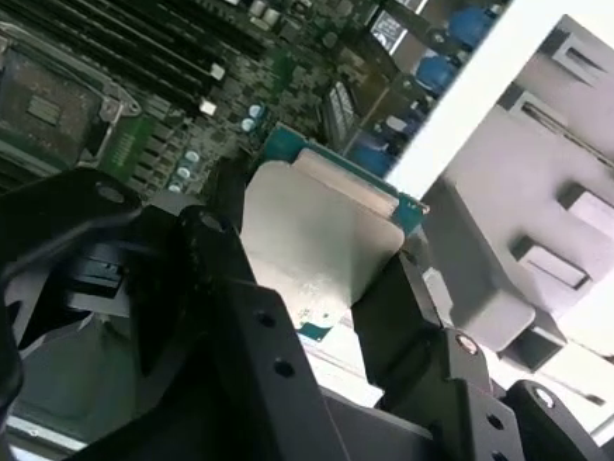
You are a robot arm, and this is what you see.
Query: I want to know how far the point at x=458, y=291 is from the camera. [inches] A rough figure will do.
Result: 11 inches
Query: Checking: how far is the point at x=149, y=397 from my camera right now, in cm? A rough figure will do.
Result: 9 centimetres
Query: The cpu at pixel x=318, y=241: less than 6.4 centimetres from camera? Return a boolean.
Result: false
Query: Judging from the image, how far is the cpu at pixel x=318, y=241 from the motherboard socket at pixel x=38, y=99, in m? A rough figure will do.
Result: 0.26 metres
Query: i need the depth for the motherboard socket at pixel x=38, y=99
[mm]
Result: 330 millimetres
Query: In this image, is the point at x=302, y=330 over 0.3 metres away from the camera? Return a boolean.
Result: false
